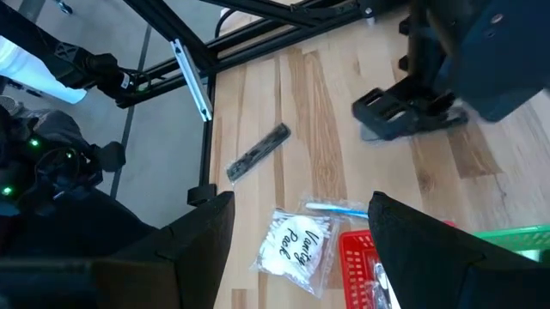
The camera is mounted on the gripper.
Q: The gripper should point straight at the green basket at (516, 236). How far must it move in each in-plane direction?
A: Right by 20.1 cm, down by 9.6 cm.
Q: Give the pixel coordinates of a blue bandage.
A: No blue bandage visible.
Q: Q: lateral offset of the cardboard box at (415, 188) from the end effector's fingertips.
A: Not in this picture.
